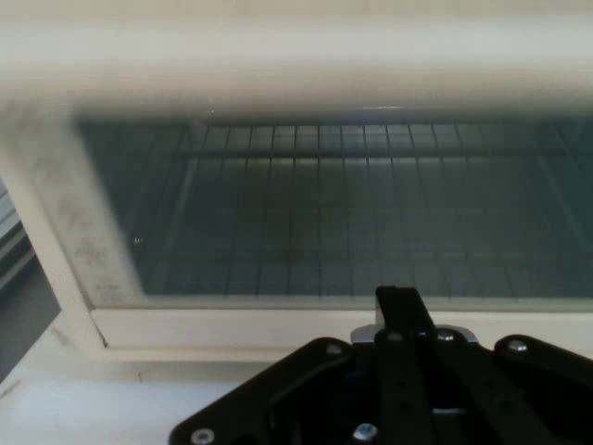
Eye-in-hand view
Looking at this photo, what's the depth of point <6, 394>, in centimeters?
42.0 centimeters
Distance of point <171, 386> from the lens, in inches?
16.5 inches
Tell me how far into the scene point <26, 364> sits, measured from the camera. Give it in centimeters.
44.0 centimeters
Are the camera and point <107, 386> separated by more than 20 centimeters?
Yep
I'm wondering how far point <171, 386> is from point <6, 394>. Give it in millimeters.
123 millimeters
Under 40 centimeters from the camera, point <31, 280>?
Nope
